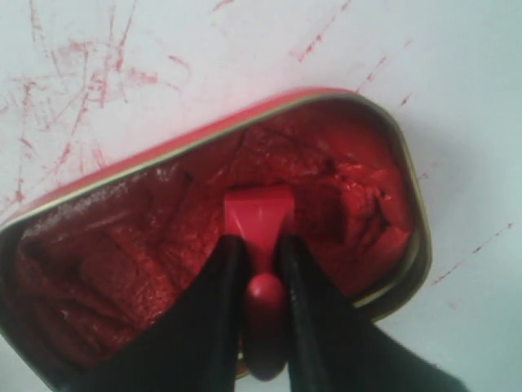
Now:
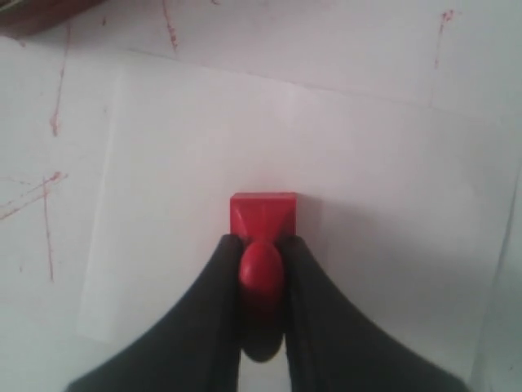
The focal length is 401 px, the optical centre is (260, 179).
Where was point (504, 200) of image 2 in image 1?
out of view
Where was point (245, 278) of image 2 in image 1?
moved
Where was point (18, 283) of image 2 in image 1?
out of view
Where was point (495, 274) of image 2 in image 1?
out of view
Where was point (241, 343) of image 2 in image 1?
on the gripper
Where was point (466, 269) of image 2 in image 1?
out of view
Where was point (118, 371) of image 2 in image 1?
on the gripper
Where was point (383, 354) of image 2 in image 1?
on the gripper
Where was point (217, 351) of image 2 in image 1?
on the gripper
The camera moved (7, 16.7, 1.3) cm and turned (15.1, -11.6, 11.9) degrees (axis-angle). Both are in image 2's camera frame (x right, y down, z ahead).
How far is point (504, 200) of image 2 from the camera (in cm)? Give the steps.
In image 1: out of view, so can't triangulate
Depth by eye ~ 12.7 cm
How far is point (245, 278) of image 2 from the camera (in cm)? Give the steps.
In image 1: it moved, so can't triangulate
Depth by eye ~ 9.8 cm
